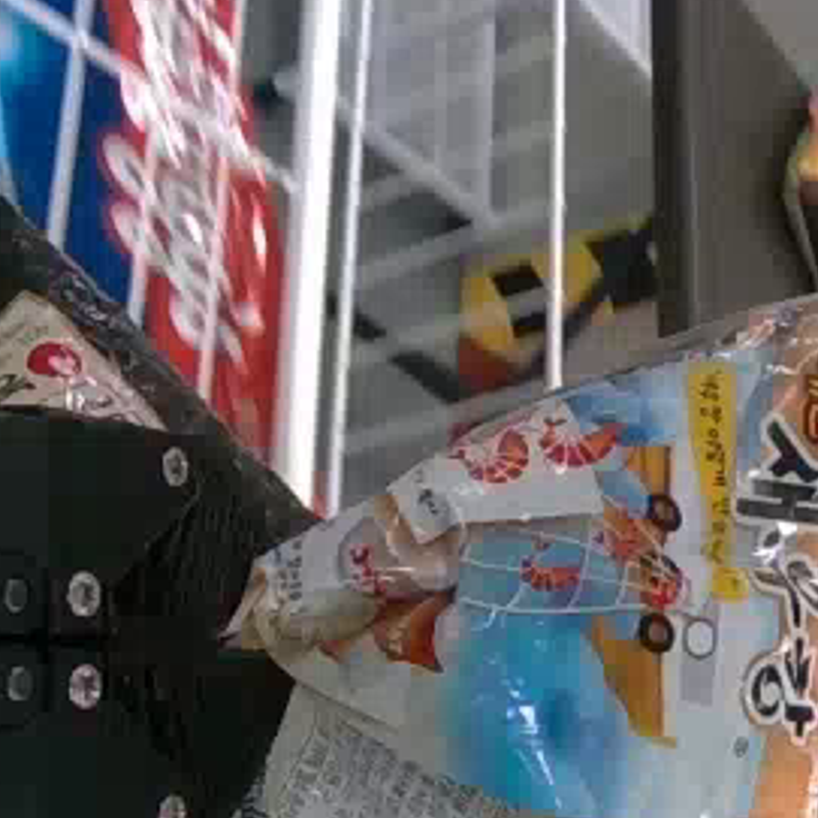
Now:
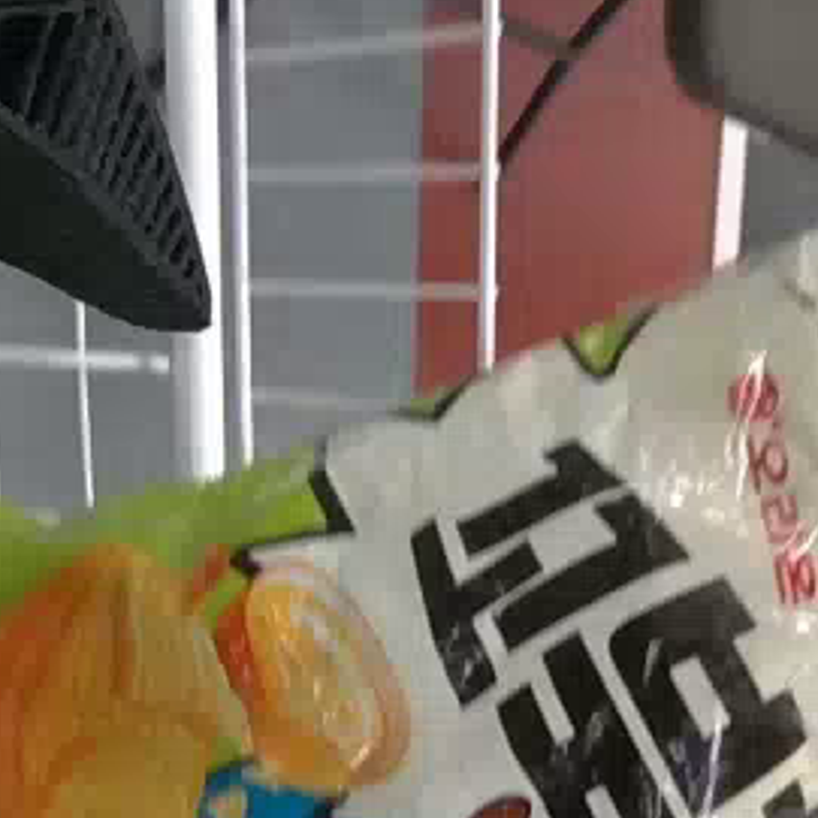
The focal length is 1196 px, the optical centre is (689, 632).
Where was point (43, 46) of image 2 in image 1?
moved
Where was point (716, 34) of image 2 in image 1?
hidden
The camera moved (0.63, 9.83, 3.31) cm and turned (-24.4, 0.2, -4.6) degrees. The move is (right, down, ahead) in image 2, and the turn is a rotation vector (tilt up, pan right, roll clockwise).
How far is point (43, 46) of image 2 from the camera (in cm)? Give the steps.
Match in image 1: it moved, so can't triangulate
Depth by eye ≈ 11.9 cm
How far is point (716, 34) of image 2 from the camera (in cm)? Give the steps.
Match in image 1: hidden, so can't triangulate
Depth by eye ≈ 86.0 cm
